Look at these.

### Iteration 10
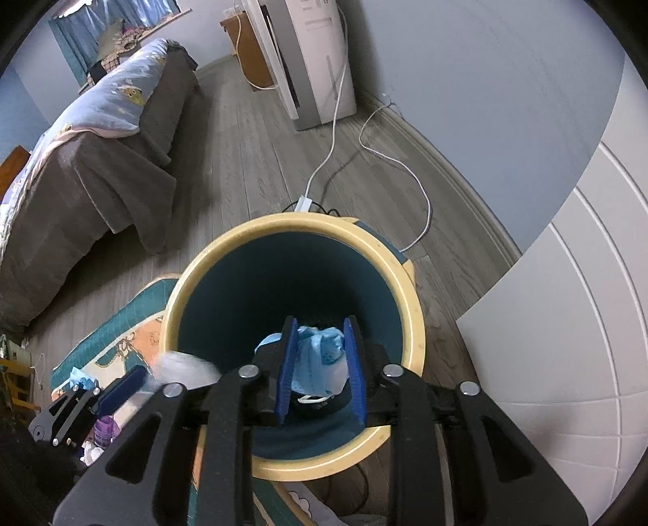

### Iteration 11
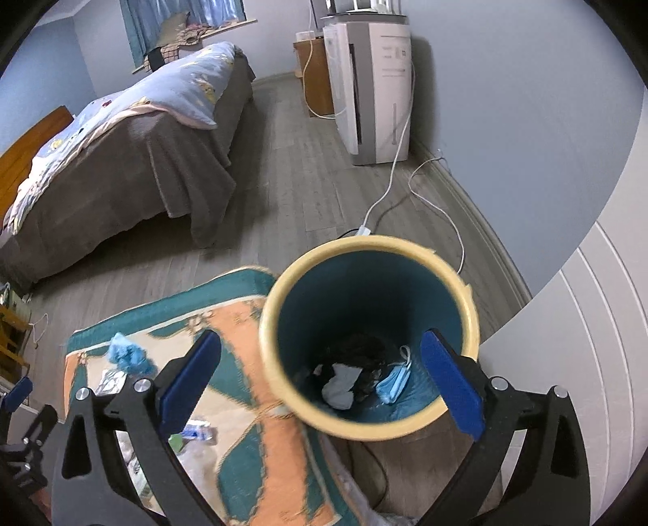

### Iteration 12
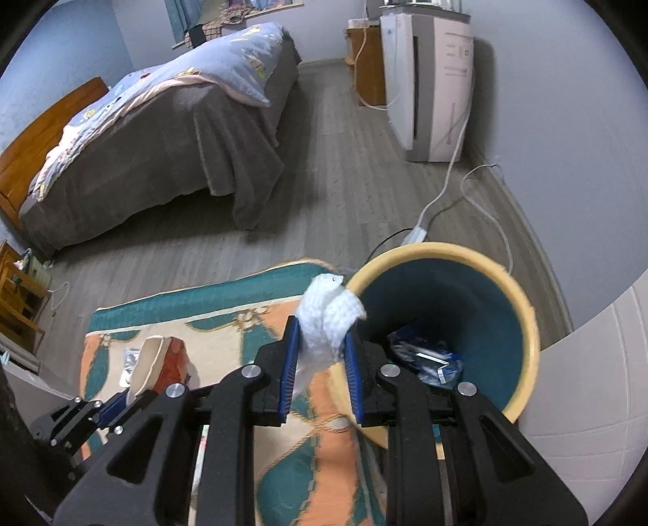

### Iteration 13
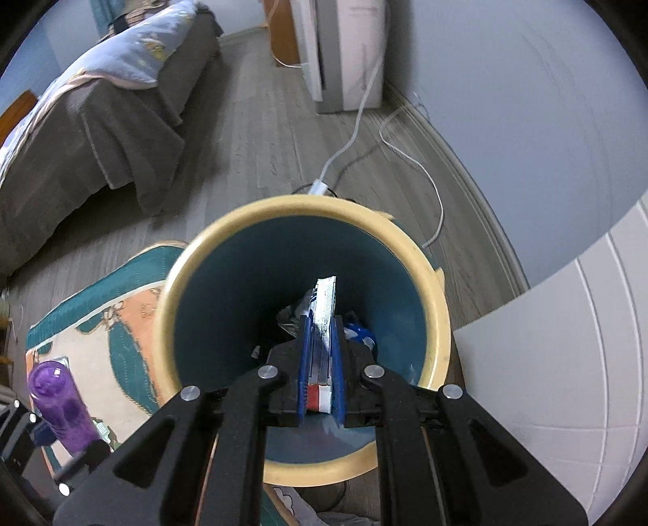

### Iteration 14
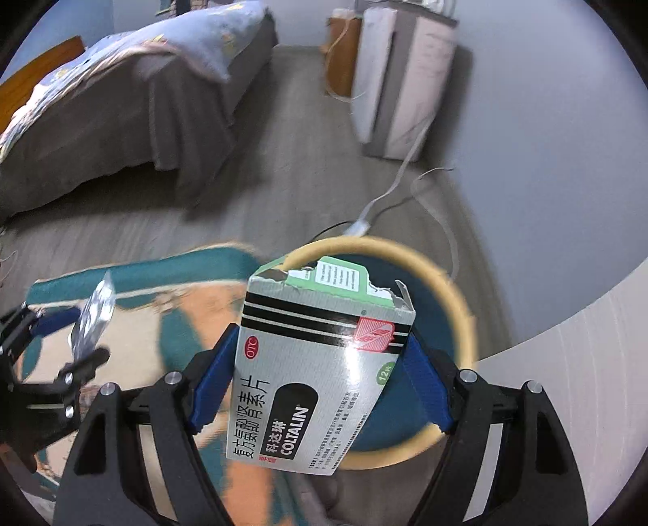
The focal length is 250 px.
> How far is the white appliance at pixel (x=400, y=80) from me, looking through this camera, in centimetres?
59.2
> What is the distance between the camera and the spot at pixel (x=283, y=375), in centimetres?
9.6
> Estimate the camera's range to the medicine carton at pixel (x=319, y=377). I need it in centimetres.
9.8
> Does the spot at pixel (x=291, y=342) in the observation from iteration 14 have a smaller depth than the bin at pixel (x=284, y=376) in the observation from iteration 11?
yep
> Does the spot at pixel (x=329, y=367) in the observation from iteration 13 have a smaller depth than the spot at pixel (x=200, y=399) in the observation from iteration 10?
nope
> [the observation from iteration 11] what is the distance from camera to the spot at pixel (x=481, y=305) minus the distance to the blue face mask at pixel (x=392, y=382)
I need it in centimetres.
9.3
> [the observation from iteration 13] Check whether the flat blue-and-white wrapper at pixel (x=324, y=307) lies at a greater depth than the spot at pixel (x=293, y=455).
nope
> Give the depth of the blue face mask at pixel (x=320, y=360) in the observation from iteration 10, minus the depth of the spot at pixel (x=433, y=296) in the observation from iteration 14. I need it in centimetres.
-18.3
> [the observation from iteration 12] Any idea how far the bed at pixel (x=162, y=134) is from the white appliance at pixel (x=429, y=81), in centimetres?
81.7
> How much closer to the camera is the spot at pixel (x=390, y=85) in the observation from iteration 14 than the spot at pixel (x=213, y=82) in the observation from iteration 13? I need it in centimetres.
43.4
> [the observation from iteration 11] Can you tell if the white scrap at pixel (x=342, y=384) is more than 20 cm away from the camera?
yep
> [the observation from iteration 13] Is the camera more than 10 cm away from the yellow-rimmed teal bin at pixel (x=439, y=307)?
yep
